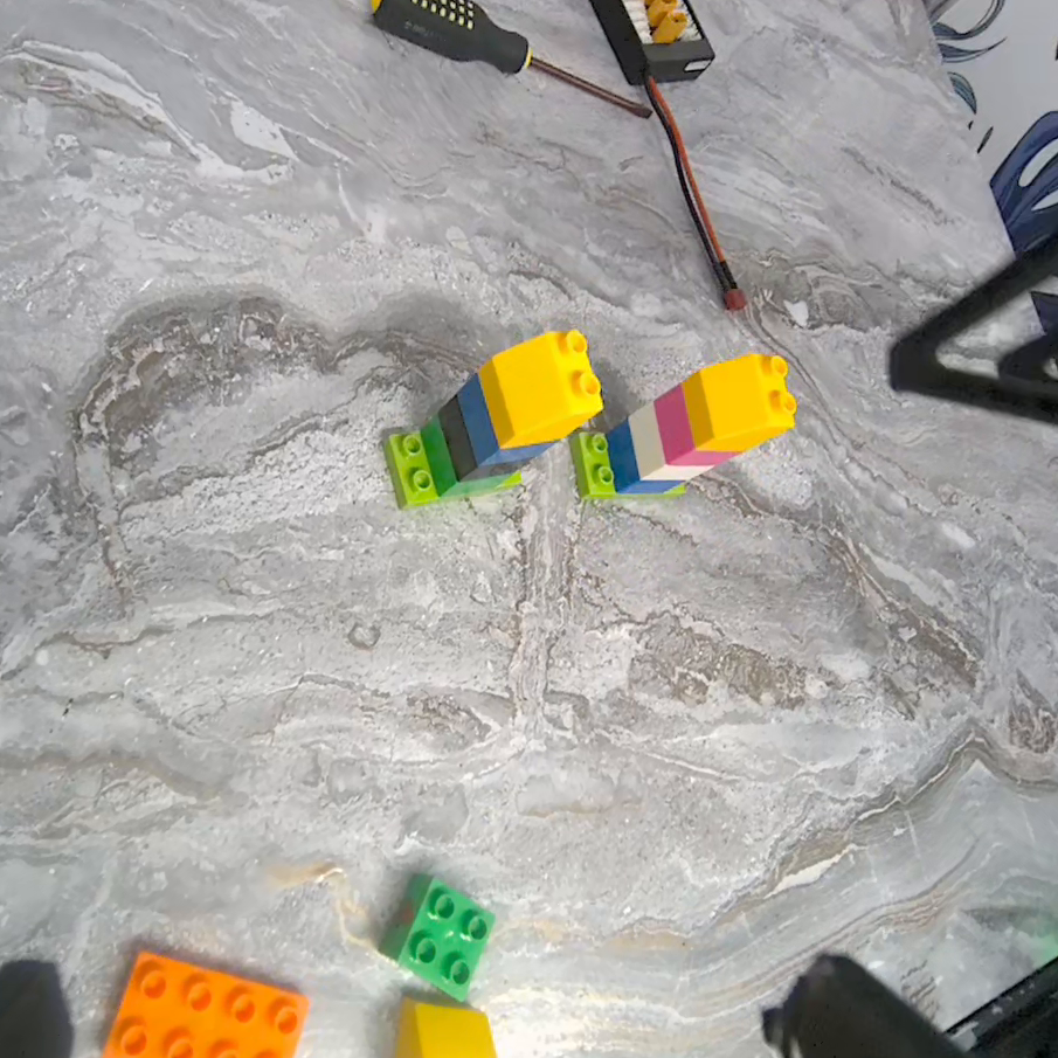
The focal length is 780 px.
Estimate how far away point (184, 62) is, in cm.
36.8
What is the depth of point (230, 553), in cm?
32.0
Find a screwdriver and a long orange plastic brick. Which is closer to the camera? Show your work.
Screwdriver: pixel (423, 15), depth ≈ 41.5 cm
Long orange plastic brick: pixel (206, 1028), depth ≈ 26.8 cm
Comparison: 26.8 < 41.5
Answer: long orange plastic brick
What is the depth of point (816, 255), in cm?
54.6
